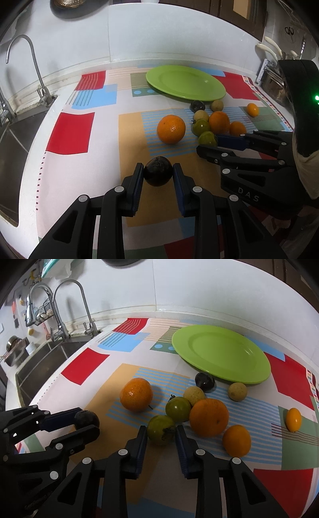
Prompt: what is distance of the green fruit near (161, 432) to the camera
Answer in a sentence.
Response: The depth is 106 millimetres.

Prompt: what is distance of the empty green plate near (219, 355) to the camera
Answer in a sentence.
Response: The depth is 214 millimetres.

Prompt: what is distance of the dark fruit near (204, 381) to the camera
Answer in a sentence.
Response: The depth is 151 millimetres.

Prompt: what is distance of point (208, 297) to the camera
Answer in a sentence.
Response: The depth is 237 millimetres.

